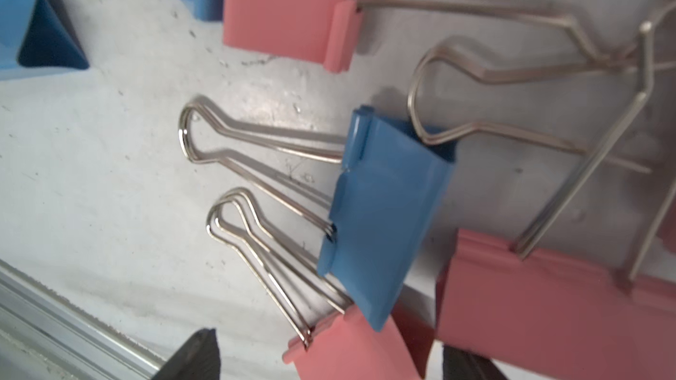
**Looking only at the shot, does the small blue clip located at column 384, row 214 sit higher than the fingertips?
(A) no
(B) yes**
B

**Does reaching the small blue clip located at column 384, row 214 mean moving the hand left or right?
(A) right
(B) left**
A

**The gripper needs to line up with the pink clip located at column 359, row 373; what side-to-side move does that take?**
right: 0.9 cm

